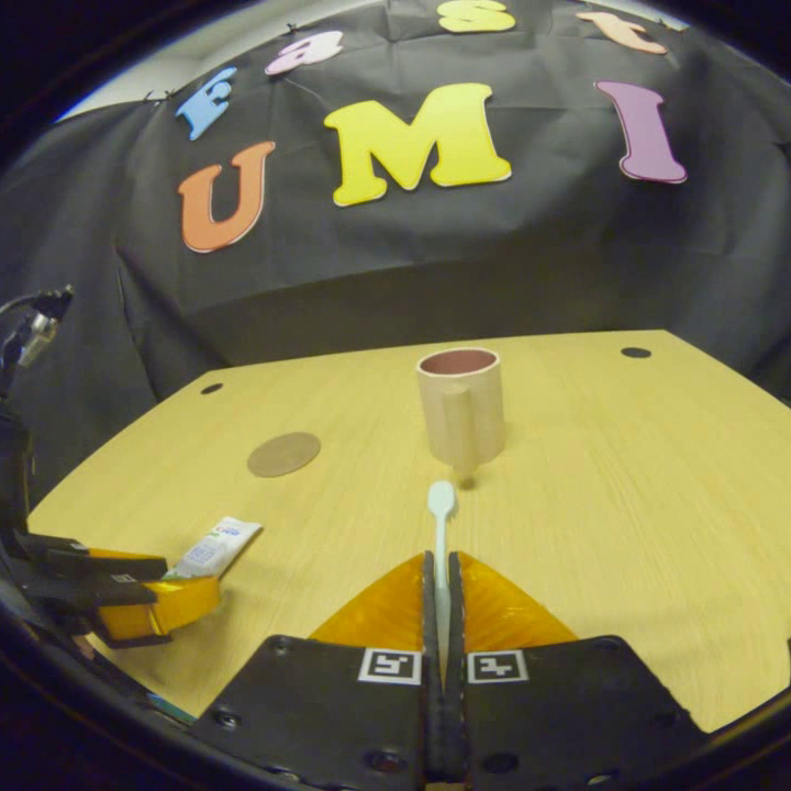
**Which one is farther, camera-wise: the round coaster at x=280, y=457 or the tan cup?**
round coaster

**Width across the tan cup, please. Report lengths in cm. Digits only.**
7

